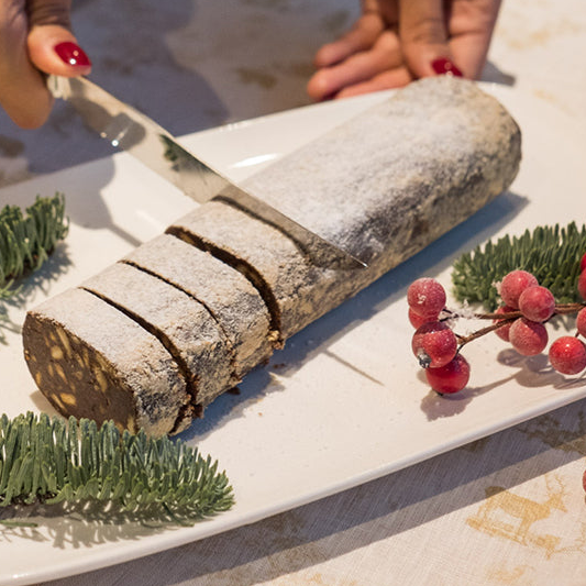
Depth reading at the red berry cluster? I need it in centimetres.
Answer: 53.0
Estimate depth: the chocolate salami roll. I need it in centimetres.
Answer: 54.9
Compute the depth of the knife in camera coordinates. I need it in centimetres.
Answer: 59.9
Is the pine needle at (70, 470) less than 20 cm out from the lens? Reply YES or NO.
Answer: NO.
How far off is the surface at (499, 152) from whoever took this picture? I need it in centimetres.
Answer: 61.8
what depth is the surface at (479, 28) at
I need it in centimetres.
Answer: 73.6
